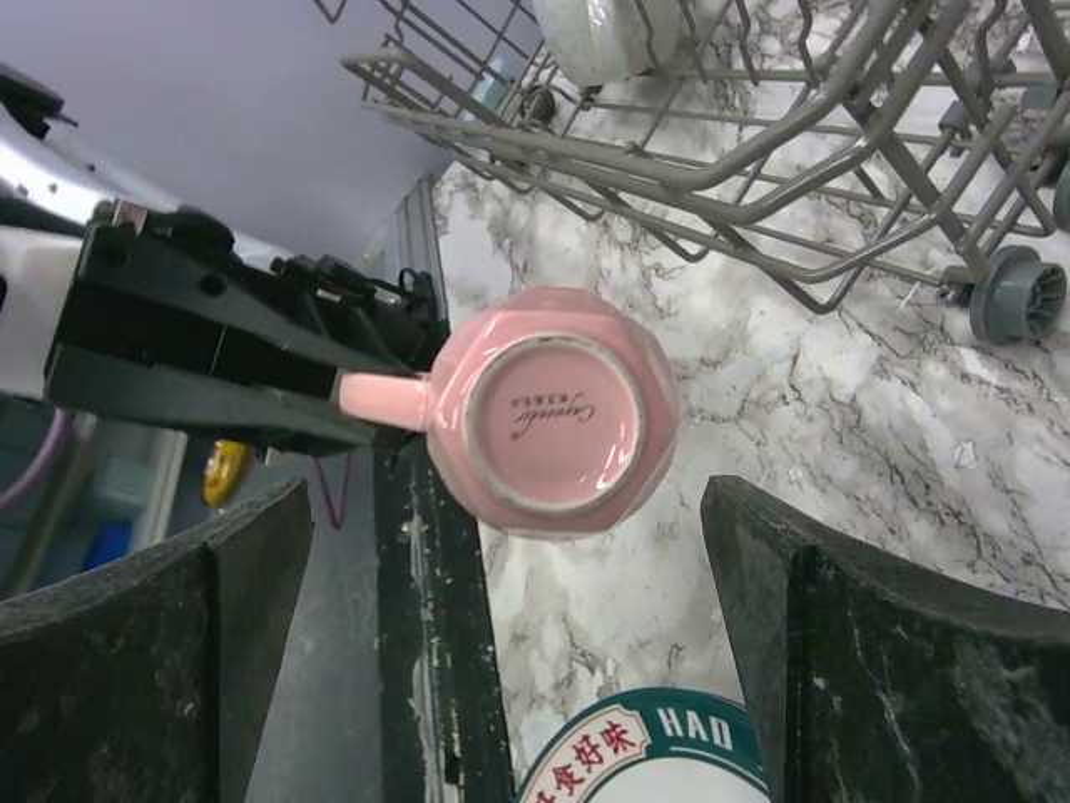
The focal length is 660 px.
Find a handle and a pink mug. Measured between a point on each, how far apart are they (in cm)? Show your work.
Handle: at (380, 400), depth ~ 21.4 cm
Pink mug: at (547, 402), depth ~ 16.8 cm
Gap across the image ~ 5.4 cm
Depth gap = 21.4 - 16.8 = 4.6 cm
Straight-line distance = sqrt(gap across the image**2 + depth gap**2) = sqrt(5.4**2 + 4.6**2) = 7.1 cm
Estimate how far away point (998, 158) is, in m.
0.191
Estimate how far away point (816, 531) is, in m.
0.105
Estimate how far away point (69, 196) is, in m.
0.371
